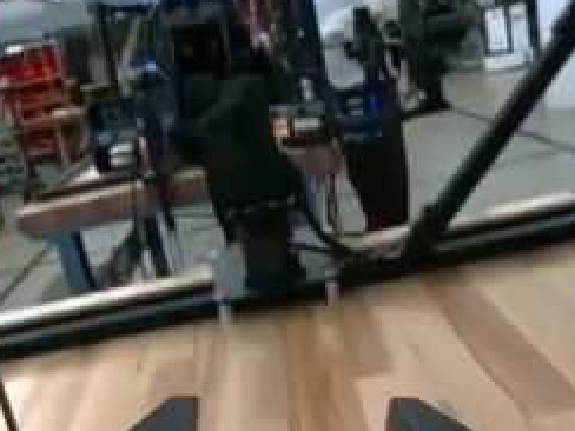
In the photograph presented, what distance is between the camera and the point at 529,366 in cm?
54.3

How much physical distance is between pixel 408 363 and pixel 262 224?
24.6 centimetres

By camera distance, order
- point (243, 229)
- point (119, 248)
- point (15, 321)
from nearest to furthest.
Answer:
point (243, 229)
point (15, 321)
point (119, 248)

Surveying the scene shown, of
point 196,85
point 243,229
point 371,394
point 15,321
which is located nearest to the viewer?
point 371,394

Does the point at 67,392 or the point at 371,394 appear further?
the point at 67,392

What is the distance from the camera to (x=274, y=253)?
777 millimetres

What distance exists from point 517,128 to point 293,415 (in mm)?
378

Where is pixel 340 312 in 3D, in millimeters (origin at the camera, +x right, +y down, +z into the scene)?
(49, 92, 723)

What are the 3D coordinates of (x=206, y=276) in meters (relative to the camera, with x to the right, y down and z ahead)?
(-0.095, 0.071, 0.872)

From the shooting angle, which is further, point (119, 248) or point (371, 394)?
point (119, 248)

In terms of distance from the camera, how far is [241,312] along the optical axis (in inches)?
30.44

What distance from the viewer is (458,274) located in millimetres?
761

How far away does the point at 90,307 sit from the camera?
847 millimetres

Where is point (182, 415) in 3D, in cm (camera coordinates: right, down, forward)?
(-1.4, 2.6, 9.6)

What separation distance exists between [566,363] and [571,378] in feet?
0.07

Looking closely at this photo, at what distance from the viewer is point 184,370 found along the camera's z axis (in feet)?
2.16

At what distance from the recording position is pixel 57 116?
4949 millimetres

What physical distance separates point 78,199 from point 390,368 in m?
1.40

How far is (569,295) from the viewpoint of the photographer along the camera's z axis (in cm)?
65.6

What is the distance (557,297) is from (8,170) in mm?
4751

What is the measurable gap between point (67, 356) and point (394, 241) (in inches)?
14.17

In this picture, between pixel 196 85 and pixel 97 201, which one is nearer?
pixel 196 85

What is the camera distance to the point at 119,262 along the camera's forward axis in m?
2.23
